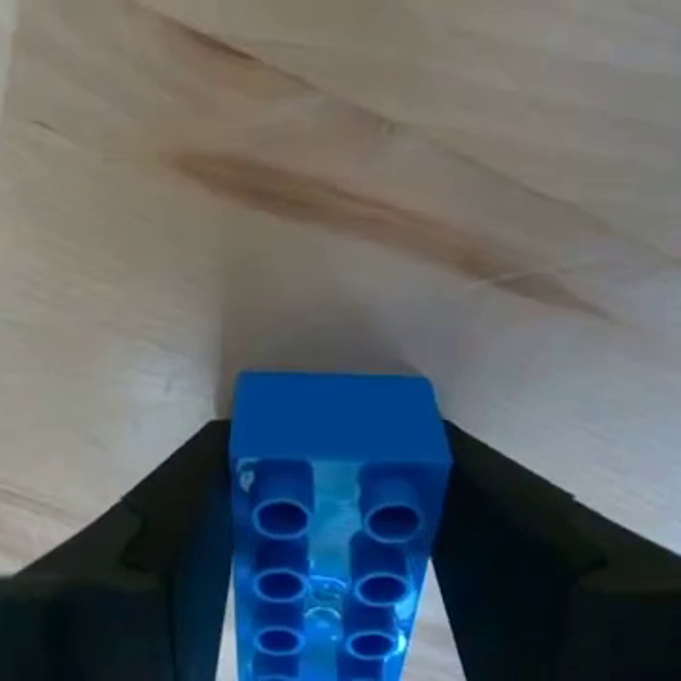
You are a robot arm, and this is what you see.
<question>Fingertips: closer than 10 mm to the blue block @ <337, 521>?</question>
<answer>Nope</answer>
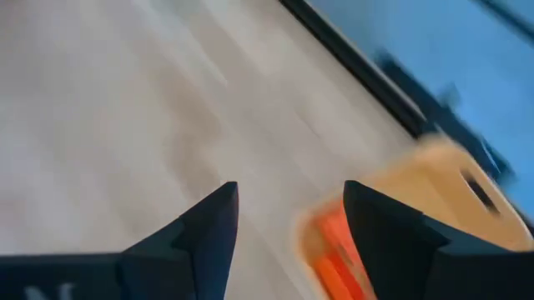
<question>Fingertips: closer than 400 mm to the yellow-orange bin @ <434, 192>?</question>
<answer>Yep</answer>
